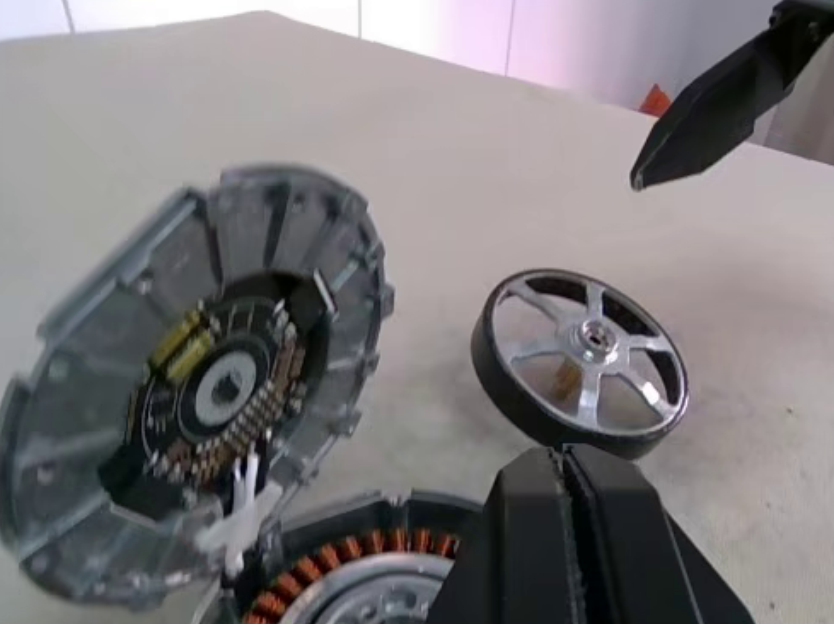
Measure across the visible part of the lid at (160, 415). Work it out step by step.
Actual span ≈ 8.2 cm
Edges: (17, 556), (366, 214)
Apparent span = sqrt((366 - 17)^2 + (556 - 214)^2) = 489 px
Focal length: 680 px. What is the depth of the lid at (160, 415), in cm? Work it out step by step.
Depth = focal length * actual span / apparent span = 680 * 8.2 / 489 = 11.4 cm
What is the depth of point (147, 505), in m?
0.126
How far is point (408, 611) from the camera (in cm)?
15.4
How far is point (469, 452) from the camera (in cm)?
23.7
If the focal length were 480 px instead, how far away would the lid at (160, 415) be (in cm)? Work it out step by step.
Depth = focal length * actual span / apparent span = 480 * 8.2 / 489 = 8.0 cm
